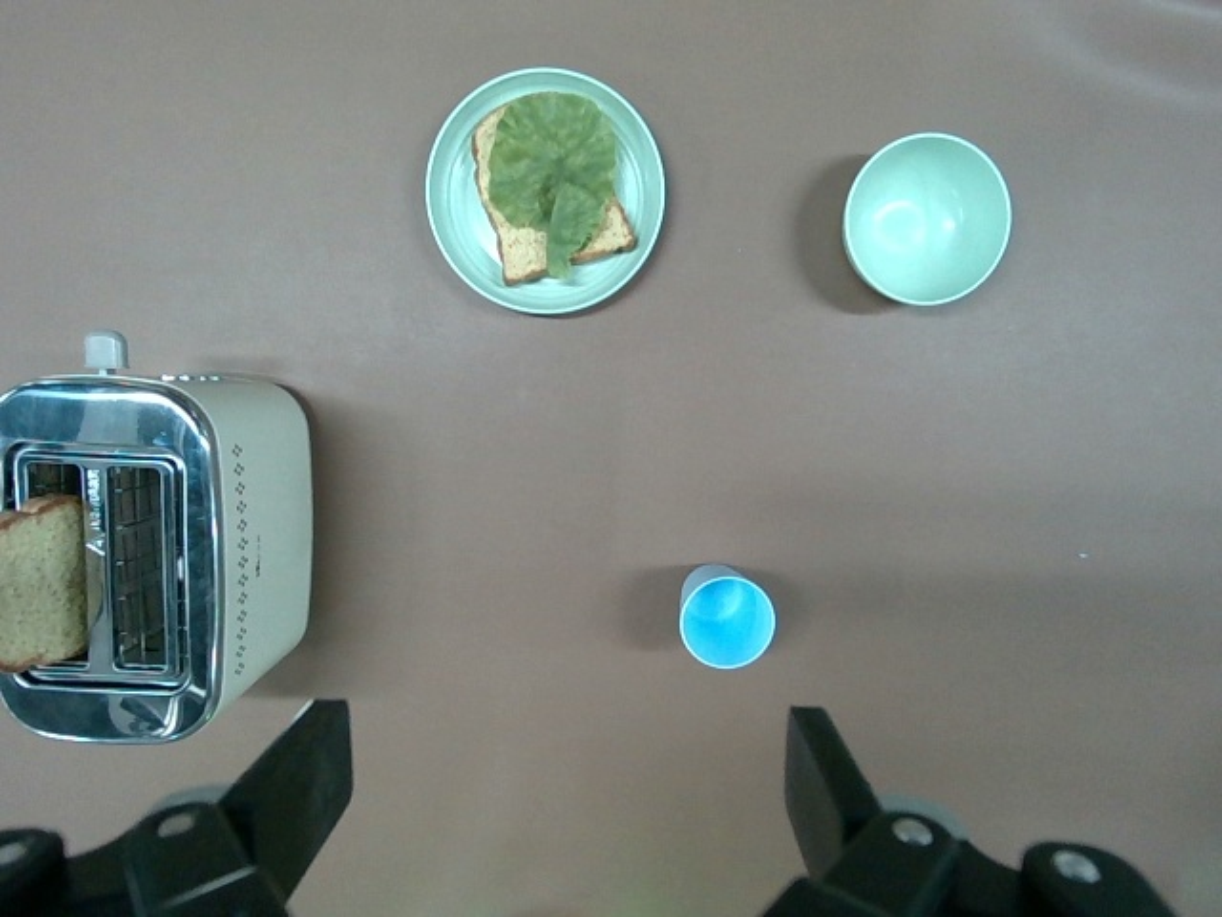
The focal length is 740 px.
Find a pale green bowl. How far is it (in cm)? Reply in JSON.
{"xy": [927, 211], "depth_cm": 63.2}
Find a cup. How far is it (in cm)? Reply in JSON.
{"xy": [728, 619], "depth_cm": 64.9}
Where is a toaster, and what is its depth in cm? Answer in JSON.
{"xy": [184, 467], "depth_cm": 48.5}
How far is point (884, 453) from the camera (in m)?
0.669
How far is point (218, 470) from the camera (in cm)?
49.4
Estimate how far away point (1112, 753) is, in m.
0.704
